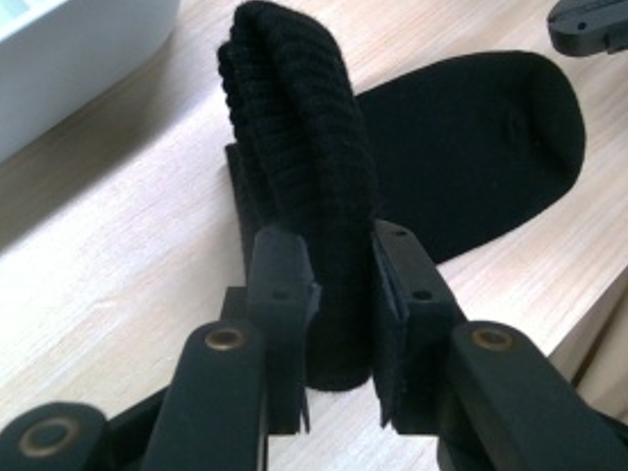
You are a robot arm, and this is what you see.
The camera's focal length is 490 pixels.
Compare pixel (x=335, y=326) with pixel (x=151, y=283): which one is closer to the camera? Reply in plain English.
Answer:
Of pixel (x=335, y=326) and pixel (x=151, y=283), the one in front from the camera's view is pixel (x=335, y=326).
Which one is more in the foreground, pixel (x=449, y=112) or the sock at pixel (x=303, y=171)? Reply in plain English.
Answer:
Between pixel (x=449, y=112) and the sock at pixel (x=303, y=171), the lens is nearest to the sock at pixel (x=303, y=171).
Would you say pixel (x=356, y=271) sits under 7 centimetres away from the camera?
Answer:
No.
